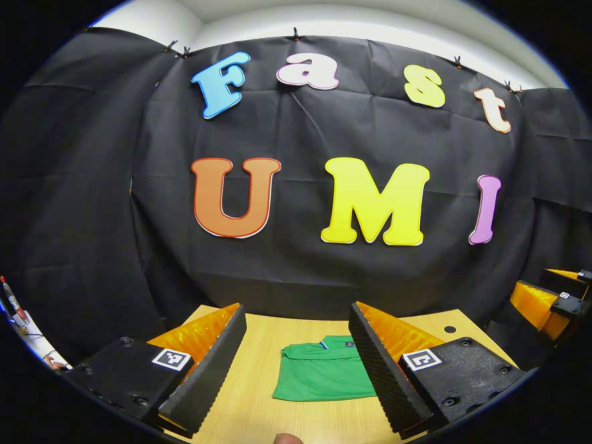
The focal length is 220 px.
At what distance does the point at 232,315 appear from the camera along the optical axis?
12.6cm

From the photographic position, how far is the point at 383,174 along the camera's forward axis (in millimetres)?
602

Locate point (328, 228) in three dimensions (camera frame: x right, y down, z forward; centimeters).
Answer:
(9.6, 2.1, 62.7)

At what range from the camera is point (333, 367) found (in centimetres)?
44.3

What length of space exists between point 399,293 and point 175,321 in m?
0.906

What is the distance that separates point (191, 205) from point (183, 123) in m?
0.356

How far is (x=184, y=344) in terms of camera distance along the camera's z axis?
0.264 feet

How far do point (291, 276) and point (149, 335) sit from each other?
0.689 m

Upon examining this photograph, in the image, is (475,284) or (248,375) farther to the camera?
(475,284)

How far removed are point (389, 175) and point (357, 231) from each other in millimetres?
222

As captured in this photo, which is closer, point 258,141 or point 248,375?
point 248,375

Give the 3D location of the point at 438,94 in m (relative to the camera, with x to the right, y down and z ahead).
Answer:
(0.561, -0.584, 0.559)

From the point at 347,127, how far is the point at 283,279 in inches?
23.11

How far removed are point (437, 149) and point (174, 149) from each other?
36.37 inches

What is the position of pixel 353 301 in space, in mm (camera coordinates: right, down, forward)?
(189, 303, 650)

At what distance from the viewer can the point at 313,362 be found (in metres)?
0.467

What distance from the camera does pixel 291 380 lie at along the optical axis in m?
0.391

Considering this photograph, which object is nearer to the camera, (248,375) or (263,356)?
(248,375)

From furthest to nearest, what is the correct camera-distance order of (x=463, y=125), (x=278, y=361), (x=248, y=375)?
(x=463, y=125) > (x=278, y=361) > (x=248, y=375)

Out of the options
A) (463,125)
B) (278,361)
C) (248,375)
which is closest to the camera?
(248,375)

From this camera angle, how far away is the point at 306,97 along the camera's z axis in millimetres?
605

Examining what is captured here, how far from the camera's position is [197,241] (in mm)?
665

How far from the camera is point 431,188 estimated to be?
1.946 feet
